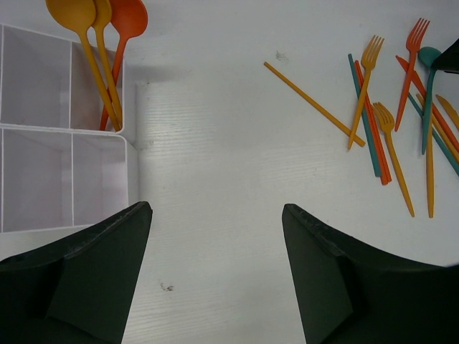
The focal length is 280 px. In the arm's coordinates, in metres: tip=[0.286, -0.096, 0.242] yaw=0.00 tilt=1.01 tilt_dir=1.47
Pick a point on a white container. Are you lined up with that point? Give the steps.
White container: at (41, 153)
Going straight down, the gripper lands at: (197, 209)
Offset right in the picture ≈ -0.174 m
Offset up in the picture ≈ 0.060 m
Picture right, in the arm's axes = (cos(yaw), sin(yaw)) = (cos(0.00), sin(0.00)) = (1.000, 0.000)
Picture up, in the arm's axes = (-sin(yaw), cos(yaw)) = (0.000, 1.000)
Move = offset right × picture right + offset up × picture up = -0.174 × (1.000, 0.000) + 0.060 × (0.000, 1.000) = (-0.174, 0.060) m
Target = tip + move = (0.286, -0.096) + (-0.174, 0.060) = (0.112, -0.036) m
Length of the move = √((-0.174)² + 0.060²) = 0.184 m
Lined up (within 0.02 m)? 0.184 ≥ 0.02, so no
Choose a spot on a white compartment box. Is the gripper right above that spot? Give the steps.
White compartment box: at (48, 87)
Going straight down, the gripper lands at: (197, 209)
Offset right in the picture ≈ -0.180 m
Offset up in the picture ≈ 0.142 m
Picture right, in the arm's axes = (cos(yaw), sin(yaw)) = (cos(0.00), sin(0.00)) = (1.000, 0.000)
Picture up, in the arm's axes = (-sin(yaw), cos(yaw)) = (0.000, 1.000)
Move = offset right × picture right + offset up × picture up = -0.180 × (1.000, 0.000) + 0.142 × (0.000, 1.000) = (-0.180, 0.142) m
Target = tip + move = (0.286, -0.096) + (-0.180, 0.142) = (0.106, 0.046) m
Length of the move = √((-0.180)² + 0.142²) = 0.229 m
Lined up (within 0.02 m)? 0.229 ≥ 0.02, so no
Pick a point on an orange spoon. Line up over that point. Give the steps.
Orange spoon: at (130, 16)
Going straight down, the gripper lands at: (197, 209)
Offset right in the picture ≈ -0.075 m
Offset up in the picture ≈ 0.192 m
Picture right, in the arm's axes = (cos(yaw), sin(yaw)) = (cos(0.00), sin(0.00)) = (1.000, 0.000)
Picture up, in the arm's axes = (-sin(yaw), cos(yaw)) = (0.000, 1.000)
Move = offset right × picture right + offset up × picture up = -0.075 × (1.000, 0.000) + 0.192 × (0.000, 1.000) = (-0.075, 0.192) m
Target = tip + move = (0.286, -0.096) + (-0.075, 0.192) = (0.211, 0.096) m
Length of the move = √((-0.075)² + 0.192²) = 0.206 m
Lined up to begin with (within 0.02 m)? 0.206 ≥ 0.02, so no
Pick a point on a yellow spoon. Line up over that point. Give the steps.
Yellow spoon: at (75, 14)
Going straight down, the gripper lands at: (197, 209)
Offset right in the picture ≈ -0.125 m
Offset up in the picture ≈ 0.186 m
Picture right, in the arm's axes = (cos(yaw), sin(yaw)) = (cos(0.00), sin(0.00)) = (1.000, 0.000)
Picture up, in the arm's axes = (-sin(yaw), cos(yaw)) = (0.000, 1.000)
Move = offset right × picture right + offset up × picture up = -0.125 × (1.000, 0.000) + 0.186 × (0.000, 1.000) = (-0.125, 0.186) m
Target = tip + move = (0.286, -0.096) + (-0.125, 0.186) = (0.161, 0.090) m
Length of the move = √((-0.125)² + 0.186²) = 0.224 m
Lined up to begin with (within 0.02 m)? 0.224 ≥ 0.02, so no
